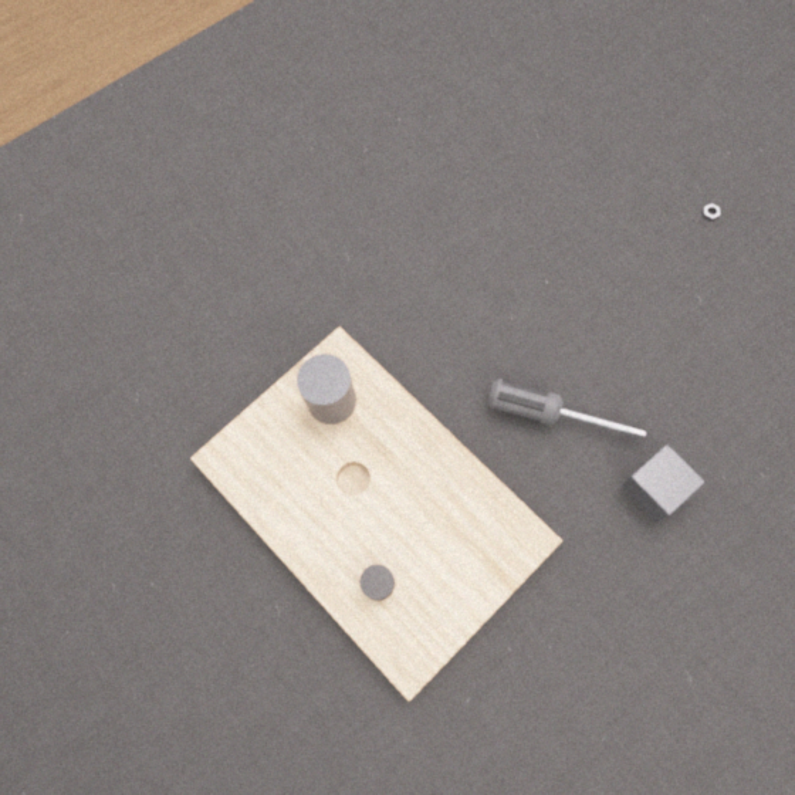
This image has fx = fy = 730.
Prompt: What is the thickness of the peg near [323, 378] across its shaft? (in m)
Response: 0.031

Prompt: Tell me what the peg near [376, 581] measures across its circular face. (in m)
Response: 0.019

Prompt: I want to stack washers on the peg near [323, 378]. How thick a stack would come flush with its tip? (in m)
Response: 0.040

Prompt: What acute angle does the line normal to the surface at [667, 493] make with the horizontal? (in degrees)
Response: 90

